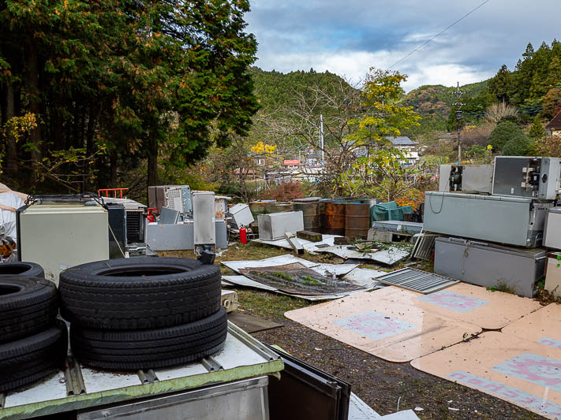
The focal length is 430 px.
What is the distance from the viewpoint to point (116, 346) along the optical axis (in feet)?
6.67

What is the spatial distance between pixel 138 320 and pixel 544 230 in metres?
6.97

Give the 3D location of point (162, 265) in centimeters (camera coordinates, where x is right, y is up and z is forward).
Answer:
(-72, -34, 262)

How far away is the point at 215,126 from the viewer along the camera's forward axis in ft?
56.7

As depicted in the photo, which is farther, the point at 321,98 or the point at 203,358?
the point at 321,98

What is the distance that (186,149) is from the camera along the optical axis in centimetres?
1636

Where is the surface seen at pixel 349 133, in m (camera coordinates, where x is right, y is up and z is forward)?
(2.61, 2.91, 16.29)

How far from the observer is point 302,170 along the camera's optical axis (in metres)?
17.5

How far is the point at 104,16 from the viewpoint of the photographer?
12597 mm

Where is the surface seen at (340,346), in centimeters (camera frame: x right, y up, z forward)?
(73, -165, 518)

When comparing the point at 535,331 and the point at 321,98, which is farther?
the point at 321,98

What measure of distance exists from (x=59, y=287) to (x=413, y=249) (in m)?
7.97

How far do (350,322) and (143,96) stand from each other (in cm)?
1108

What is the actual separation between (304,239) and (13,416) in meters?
9.71

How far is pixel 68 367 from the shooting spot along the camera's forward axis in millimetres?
2114

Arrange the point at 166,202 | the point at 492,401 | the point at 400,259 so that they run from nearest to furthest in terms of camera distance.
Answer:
the point at 492,401 < the point at 400,259 < the point at 166,202

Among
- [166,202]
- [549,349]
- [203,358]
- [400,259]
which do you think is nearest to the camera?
[203,358]

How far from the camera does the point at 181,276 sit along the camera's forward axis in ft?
7.12

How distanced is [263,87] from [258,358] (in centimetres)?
2867

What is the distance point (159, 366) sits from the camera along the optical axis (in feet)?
6.83

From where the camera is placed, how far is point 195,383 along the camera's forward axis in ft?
6.51

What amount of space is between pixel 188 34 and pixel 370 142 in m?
8.46

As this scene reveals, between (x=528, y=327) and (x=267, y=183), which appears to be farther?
(x=267, y=183)
